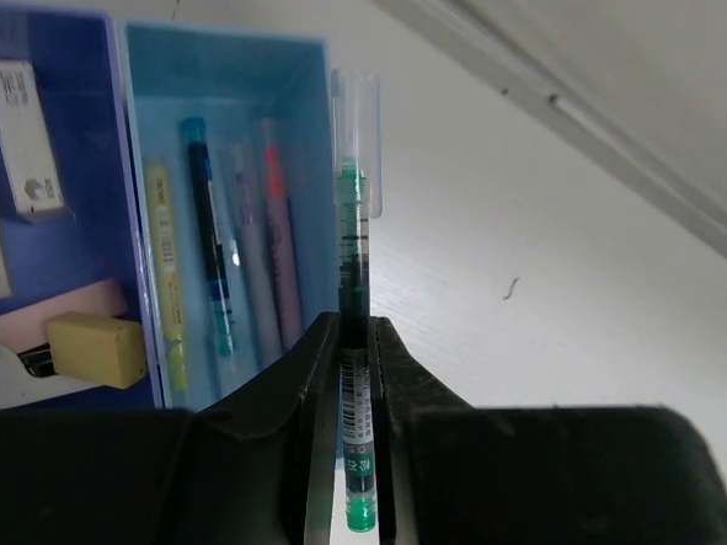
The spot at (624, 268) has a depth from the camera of 14.6in.
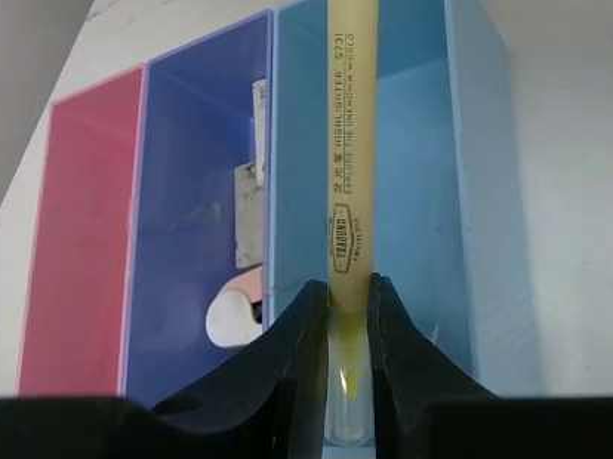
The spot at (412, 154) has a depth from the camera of 10.2in.
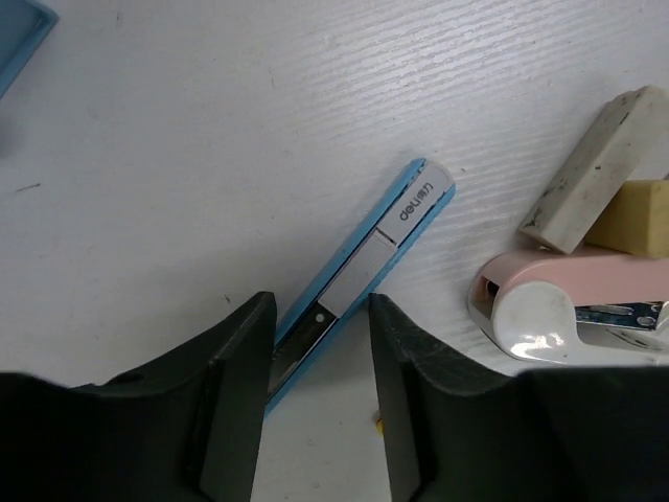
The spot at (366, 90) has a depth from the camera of 5.5in.
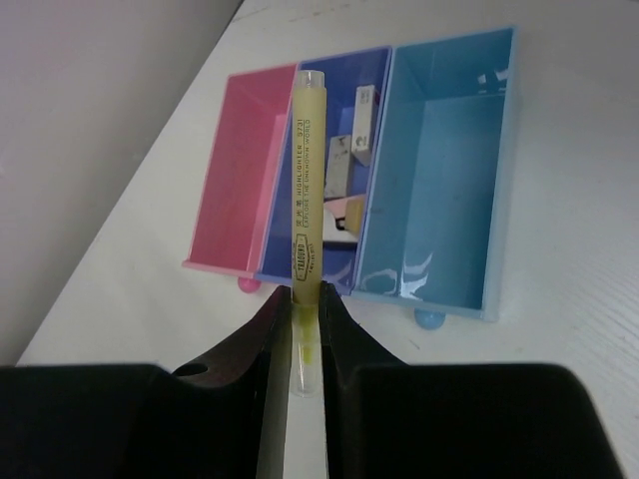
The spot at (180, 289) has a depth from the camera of 16.1in.
